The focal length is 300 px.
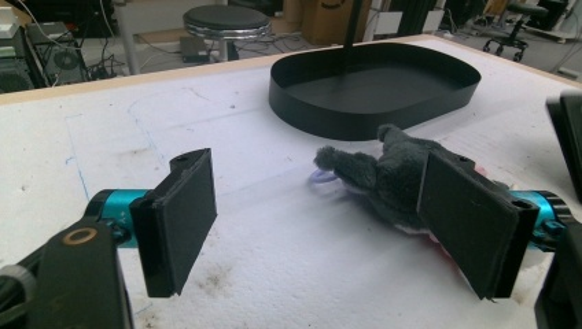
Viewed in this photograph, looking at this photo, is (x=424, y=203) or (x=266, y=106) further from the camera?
(x=266, y=106)

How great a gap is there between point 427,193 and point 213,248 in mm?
125

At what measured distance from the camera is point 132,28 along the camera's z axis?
152.6 centimetres

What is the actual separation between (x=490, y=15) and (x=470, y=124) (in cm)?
410.7

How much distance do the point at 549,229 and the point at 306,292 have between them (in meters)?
0.12

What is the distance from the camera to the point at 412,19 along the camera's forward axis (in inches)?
60.78

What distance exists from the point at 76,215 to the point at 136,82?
199mm

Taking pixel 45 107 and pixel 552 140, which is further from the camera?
pixel 552 140

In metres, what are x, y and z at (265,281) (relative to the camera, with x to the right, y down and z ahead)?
(-0.014, 0.065, 0.164)

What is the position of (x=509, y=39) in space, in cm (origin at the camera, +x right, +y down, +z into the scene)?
(228.2, -131.3, 308.3)

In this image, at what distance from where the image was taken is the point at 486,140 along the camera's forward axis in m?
0.31

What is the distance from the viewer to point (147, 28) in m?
1.57

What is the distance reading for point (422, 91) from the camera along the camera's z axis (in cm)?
39.5

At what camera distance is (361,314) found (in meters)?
0.15

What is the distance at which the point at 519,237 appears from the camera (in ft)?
0.23

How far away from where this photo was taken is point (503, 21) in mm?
3397

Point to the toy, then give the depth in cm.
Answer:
(385,173), 18.3 cm

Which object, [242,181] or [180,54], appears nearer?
[242,181]
